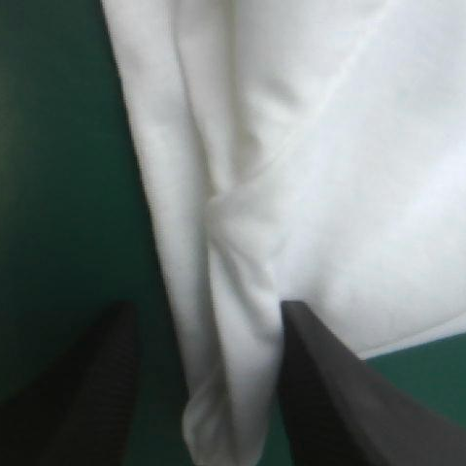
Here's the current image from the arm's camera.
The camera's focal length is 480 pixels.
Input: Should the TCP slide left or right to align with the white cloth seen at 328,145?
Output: right
